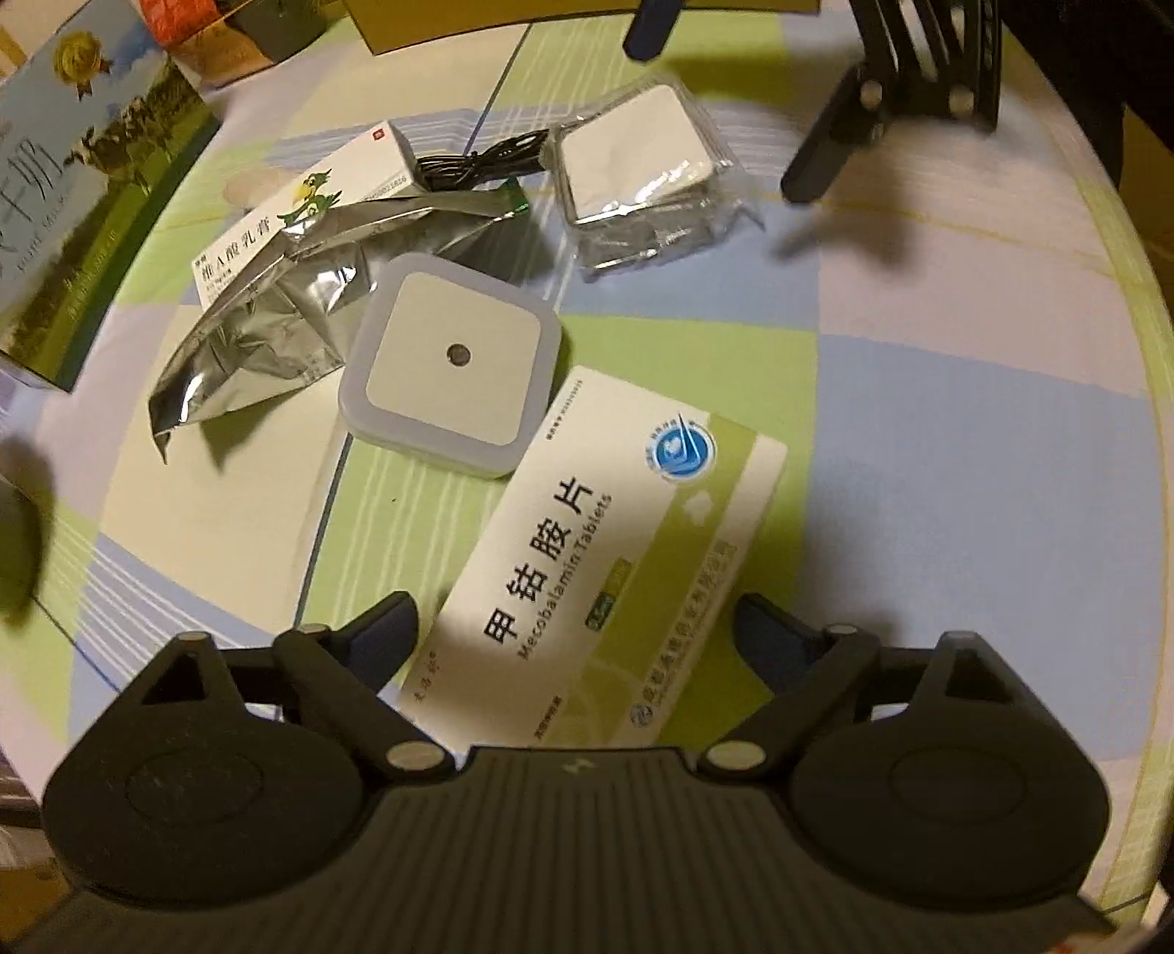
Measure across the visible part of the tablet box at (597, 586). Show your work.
Physical size ≈ 6.7 cm
Edges: (483, 531), (704, 638)
Size in pixels = √((704 - 483)² + (638 - 531)²) = 246 px
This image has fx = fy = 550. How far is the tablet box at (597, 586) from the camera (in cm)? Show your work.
Distance from the camera = focal length × physical size / size in pixels = 550 × 6.7 / 246 = 15.0 cm
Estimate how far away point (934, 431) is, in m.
0.158
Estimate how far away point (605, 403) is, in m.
0.159
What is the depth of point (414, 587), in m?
0.178
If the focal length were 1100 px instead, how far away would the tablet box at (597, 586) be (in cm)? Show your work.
Distance from the camera = focal length × physical size / size in pixels = 1100 × 6.7 / 246 = 30.0 cm
